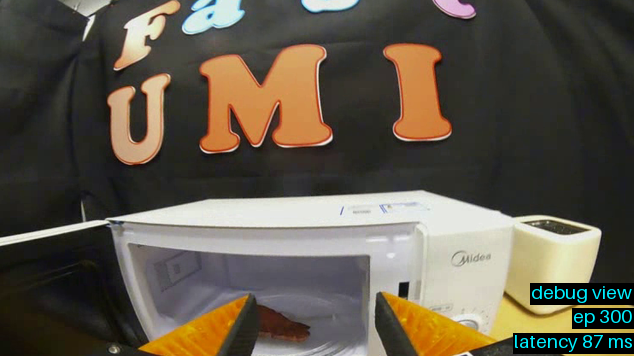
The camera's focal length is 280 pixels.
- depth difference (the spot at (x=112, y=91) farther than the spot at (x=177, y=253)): 12 inches
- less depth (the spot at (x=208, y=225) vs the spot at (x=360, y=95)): the spot at (x=208, y=225)
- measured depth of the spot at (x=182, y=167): 25 inches
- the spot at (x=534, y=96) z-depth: 22 inches
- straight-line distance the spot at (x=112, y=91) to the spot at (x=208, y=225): 33 inches
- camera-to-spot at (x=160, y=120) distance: 25 inches
